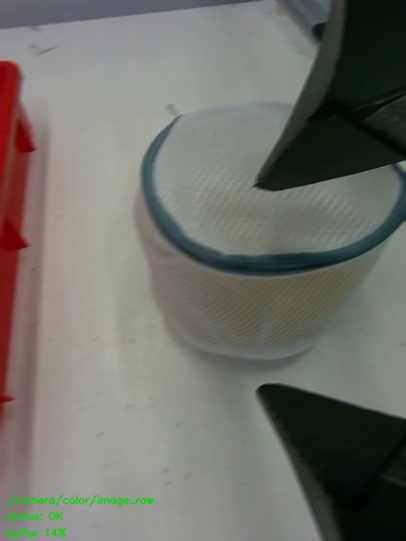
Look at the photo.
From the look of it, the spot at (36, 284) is 31.0cm from the camera.
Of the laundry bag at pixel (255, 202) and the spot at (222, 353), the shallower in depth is the laundry bag at pixel (255, 202).
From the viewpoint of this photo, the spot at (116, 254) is 32.8cm away.
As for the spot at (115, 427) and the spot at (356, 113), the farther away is the spot at (115, 427).
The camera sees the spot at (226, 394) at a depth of 25.9cm.
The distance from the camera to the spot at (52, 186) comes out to 37.7cm.
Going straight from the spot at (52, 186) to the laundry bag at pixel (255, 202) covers 29.2cm.
